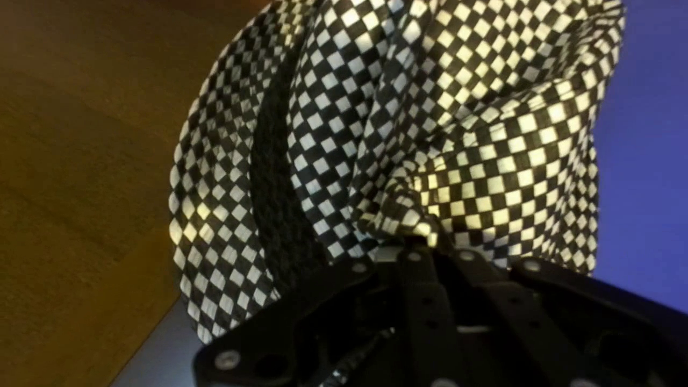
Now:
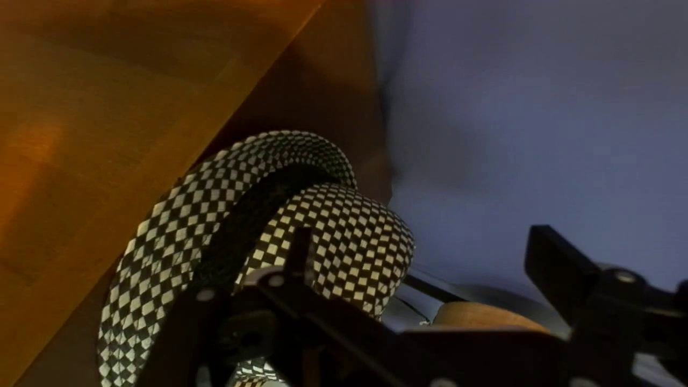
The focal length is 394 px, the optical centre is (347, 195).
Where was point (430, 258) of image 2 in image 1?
hidden
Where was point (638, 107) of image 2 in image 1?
out of view
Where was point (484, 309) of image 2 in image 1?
hidden
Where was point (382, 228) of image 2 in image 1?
moved
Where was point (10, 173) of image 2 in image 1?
[76, 127]
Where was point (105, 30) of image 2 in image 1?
out of view
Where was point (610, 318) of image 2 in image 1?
on the gripper
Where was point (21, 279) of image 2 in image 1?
[106, 251]
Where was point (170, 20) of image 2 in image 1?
out of view
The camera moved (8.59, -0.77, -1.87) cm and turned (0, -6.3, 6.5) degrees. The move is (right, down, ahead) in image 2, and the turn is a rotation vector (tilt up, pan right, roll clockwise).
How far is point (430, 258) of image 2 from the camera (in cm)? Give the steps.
Match in image 1: hidden, so can't triangulate
Depth by eye ≈ 78.8 cm
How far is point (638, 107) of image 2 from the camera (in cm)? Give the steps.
Match in image 1: out of view, so can't triangulate
Depth by eye ≈ 33.6 cm
